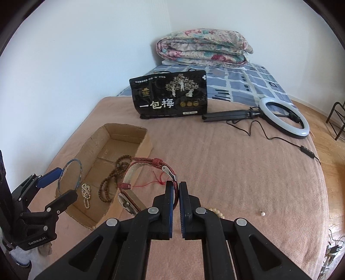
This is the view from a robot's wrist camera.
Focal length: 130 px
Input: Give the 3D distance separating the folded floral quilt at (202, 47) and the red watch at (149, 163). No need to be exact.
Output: 105 cm
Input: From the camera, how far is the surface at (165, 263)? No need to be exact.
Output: 17 cm
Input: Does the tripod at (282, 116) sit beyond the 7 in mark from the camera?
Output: yep
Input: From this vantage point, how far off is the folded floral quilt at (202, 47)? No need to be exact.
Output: 77 cm
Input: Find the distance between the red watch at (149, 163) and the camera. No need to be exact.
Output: 12 cm
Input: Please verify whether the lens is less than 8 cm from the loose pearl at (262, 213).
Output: nope
